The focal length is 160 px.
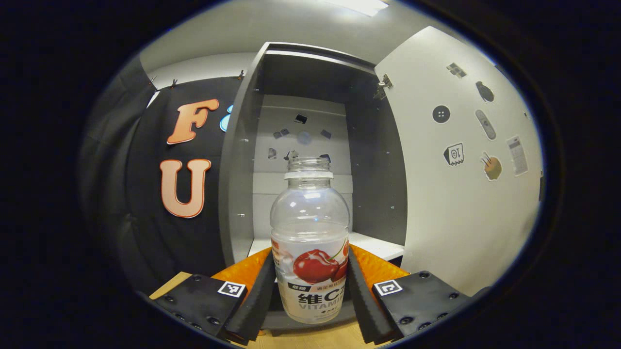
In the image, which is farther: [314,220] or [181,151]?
[181,151]

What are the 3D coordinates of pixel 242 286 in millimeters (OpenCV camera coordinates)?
(-39, 74, 63)

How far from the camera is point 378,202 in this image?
40.4 centimetres

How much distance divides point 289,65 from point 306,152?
13.76 inches

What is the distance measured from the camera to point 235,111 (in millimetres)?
210

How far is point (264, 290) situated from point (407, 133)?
1.260ft

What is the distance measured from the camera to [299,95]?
0.579 m

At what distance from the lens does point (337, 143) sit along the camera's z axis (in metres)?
0.586

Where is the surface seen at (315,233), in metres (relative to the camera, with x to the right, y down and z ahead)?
(0.004, 0.043, 0.094)

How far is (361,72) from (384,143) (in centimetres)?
27.7

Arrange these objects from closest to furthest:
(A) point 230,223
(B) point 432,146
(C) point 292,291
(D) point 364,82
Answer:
(C) point 292,291 < (A) point 230,223 < (B) point 432,146 < (D) point 364,82

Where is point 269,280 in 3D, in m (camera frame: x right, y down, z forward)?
(-0.030, 0.087, 0.087)

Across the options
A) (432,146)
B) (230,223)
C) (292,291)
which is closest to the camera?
(292,291)

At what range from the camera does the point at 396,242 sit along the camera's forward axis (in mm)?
307

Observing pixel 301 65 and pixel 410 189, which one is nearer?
pixel 410 189

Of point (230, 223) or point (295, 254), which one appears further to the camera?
point (230, 223)

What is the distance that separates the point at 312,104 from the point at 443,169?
0.562 m

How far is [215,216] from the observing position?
1.864 ft

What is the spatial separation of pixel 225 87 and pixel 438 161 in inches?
43.23

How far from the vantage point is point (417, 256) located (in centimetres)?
22.1

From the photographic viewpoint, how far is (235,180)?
232mm

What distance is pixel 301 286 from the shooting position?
8.6 cm

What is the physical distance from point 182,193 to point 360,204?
772 millimetres
